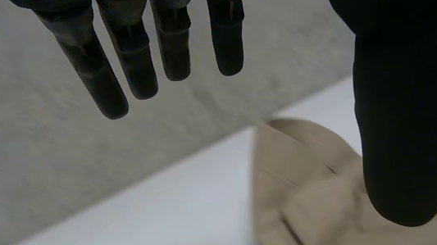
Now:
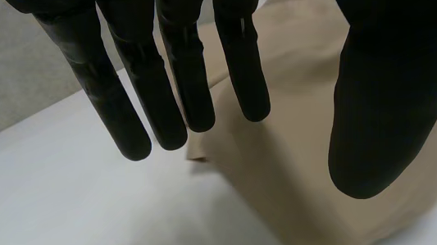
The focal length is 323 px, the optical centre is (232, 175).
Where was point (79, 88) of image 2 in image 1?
[74, 212]
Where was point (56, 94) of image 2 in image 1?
[47, 220]
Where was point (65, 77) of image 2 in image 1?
[59, 202]
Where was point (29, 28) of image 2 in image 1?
[27, 155]
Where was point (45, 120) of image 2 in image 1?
out of view
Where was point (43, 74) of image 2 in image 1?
[35, 200]
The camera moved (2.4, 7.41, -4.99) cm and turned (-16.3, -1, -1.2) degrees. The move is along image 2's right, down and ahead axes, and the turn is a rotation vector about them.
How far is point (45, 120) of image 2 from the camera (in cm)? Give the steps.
Same point in image 1: out of view, so can't triangulate
Depth ≈ 59.9 cm
